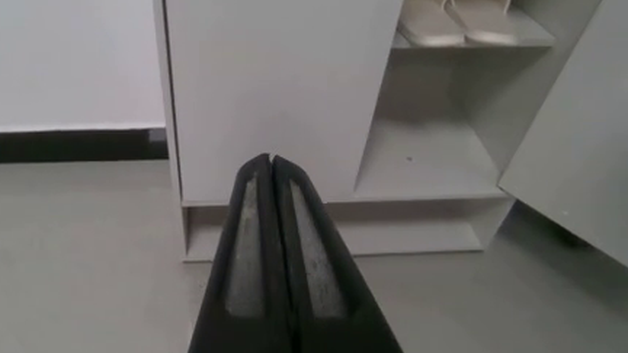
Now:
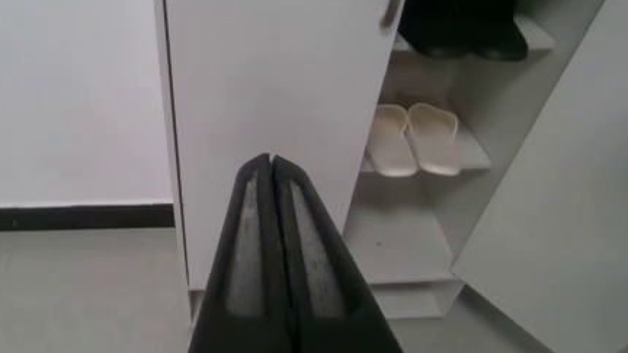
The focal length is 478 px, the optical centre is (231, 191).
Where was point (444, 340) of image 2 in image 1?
[487, 277]
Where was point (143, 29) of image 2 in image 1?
out of view
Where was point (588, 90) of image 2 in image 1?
out of view
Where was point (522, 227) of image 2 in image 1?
[598, 107]
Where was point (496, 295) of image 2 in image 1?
[558, 207]
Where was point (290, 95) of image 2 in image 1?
out of view
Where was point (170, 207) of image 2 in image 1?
[163, 132]
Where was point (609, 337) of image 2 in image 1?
out of view
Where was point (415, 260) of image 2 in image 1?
[453, 177]
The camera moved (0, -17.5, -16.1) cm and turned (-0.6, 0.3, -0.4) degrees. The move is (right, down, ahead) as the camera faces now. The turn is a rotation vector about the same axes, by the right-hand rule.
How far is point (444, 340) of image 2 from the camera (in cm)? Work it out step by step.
Same point in image 1: (487, 277)
Lens distortion: small
With the camera's turn undone = (487, 277) rotated by (0.6, -0.3, 0.4) degrees = (483, 273)
Shift in y = 273 − 340 = -67 px
Pixels from centre = 273 − 191 = 82 px
Depth = (focal length × move down − pixels from centre × move ahead) / shift = (478 × (-17.5) − 82 × (-16.1)) / (-67) = (-8365 − (-1320.2)) / (-67) = -7044.8 / (-67) = 105.1 cm
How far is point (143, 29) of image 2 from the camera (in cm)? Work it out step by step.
Same point in image 1: out of view, so can't triangulate
Depth ≈ 85.6 cm
